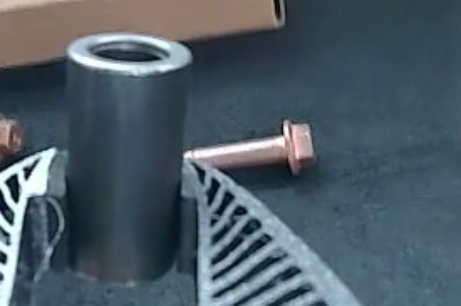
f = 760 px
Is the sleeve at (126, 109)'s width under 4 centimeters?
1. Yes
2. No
1.
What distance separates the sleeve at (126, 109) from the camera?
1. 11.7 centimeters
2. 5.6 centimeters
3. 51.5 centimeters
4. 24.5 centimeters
1.
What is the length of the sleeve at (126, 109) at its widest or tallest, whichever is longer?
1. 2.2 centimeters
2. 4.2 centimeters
2.
